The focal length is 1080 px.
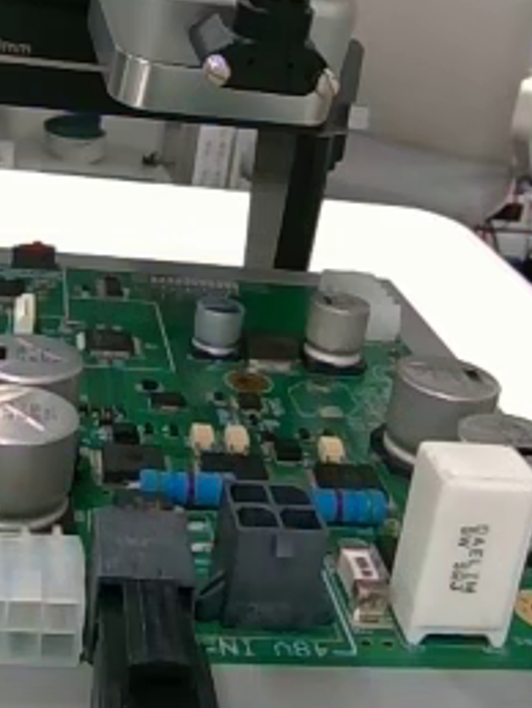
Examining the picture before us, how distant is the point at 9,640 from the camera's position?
0.130 meters

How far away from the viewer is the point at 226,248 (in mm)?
765

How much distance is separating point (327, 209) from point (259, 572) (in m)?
0.781

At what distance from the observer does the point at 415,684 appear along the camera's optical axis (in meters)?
0.138

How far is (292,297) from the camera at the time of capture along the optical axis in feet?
0.831

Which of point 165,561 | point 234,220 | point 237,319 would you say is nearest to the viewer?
point 165,561

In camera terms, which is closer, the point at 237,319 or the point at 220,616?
the point at 220,616

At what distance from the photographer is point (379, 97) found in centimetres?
246.2

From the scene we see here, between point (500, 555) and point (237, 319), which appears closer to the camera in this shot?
point (500, 555)

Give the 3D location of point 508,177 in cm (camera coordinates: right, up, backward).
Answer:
(52.0, 38.5, -234.3)

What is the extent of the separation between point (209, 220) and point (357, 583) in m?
0.681

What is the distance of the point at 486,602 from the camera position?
146mm

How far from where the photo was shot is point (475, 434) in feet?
0.574

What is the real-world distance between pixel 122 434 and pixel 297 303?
77 millimetres

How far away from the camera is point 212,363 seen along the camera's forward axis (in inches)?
8.72

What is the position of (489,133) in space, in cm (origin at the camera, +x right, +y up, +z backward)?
(48.7, 48.8, -237.1)

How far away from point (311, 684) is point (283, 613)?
11mm

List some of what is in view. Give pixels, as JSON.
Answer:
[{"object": "wire harness", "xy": [152, 632]}]
